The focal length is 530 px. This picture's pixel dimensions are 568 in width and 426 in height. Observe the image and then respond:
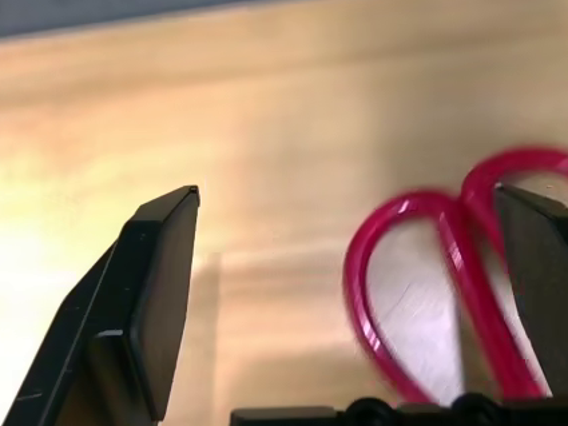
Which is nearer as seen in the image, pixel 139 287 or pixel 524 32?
pixel 139 287

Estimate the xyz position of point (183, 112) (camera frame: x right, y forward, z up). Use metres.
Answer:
(-0.035, 0.189, 0.036)

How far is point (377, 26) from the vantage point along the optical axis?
0.186 m

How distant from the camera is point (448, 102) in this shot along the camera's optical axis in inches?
6.75

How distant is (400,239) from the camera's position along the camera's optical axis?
165 millimetres

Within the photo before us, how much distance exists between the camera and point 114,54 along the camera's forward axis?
20.3cm

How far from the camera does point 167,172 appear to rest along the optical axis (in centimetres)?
18.3

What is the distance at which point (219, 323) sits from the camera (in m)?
0.165

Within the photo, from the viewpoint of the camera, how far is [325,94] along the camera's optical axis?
18.0 centimetres

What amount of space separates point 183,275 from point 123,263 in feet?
0.076

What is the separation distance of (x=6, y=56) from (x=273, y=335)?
0.153 metres

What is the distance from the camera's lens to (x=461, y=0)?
0.183 meters

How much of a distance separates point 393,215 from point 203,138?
7.0 cm

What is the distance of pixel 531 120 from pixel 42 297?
0.169m

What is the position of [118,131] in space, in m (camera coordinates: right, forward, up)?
(-0.058, 0.192, 0.029)

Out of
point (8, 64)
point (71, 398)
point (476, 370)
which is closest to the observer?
point (71, 398)

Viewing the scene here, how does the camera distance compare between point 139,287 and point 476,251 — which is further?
point 476,251

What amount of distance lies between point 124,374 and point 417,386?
0.306 ft

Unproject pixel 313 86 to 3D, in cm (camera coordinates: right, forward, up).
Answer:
(1.0, 18.1, 4.4)

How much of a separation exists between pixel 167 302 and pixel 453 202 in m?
0.097

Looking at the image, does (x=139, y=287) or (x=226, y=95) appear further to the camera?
(x=226, y=95)

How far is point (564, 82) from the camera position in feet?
0.547

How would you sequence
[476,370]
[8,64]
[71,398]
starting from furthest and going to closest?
[8,64] > [476,370] > [71,398]
